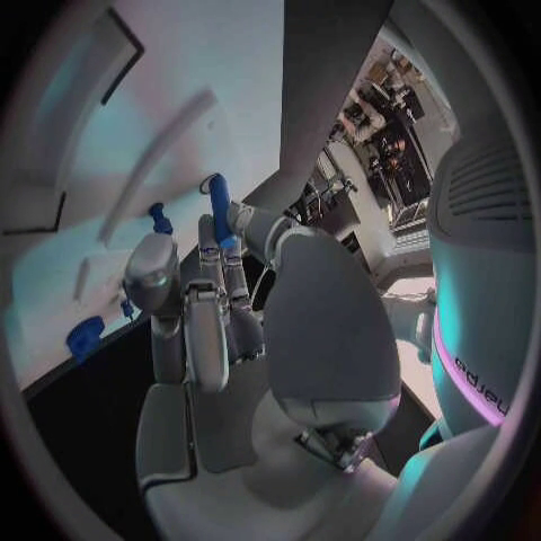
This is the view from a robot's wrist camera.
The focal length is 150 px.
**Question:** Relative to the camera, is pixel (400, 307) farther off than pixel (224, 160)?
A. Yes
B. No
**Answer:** A

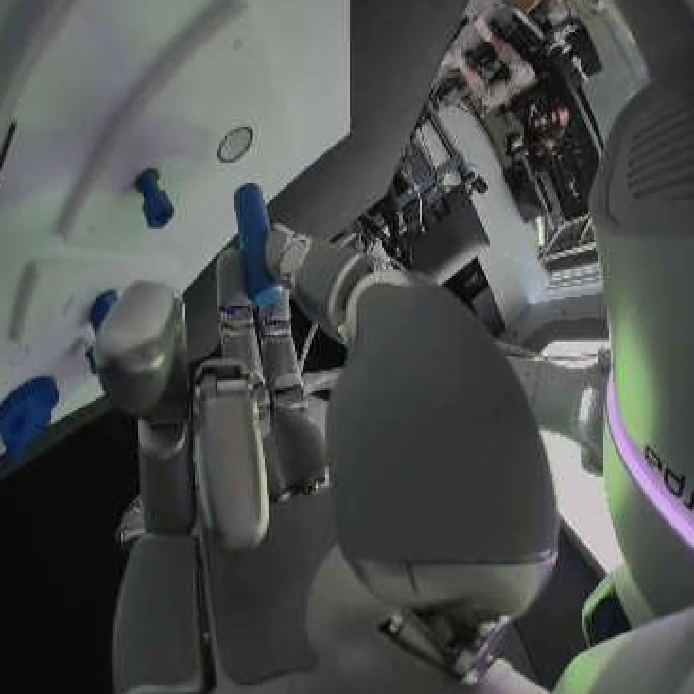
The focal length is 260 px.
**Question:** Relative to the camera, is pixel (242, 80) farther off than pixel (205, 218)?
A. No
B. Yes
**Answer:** A

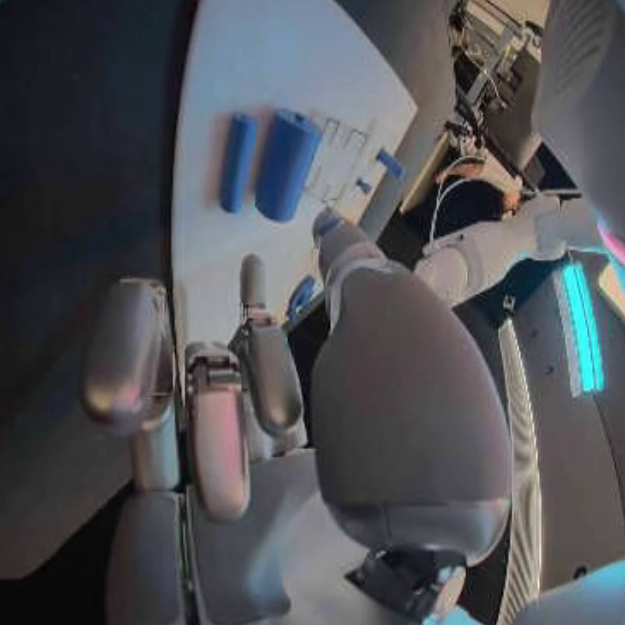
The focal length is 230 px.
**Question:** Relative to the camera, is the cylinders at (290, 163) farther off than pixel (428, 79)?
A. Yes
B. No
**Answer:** B

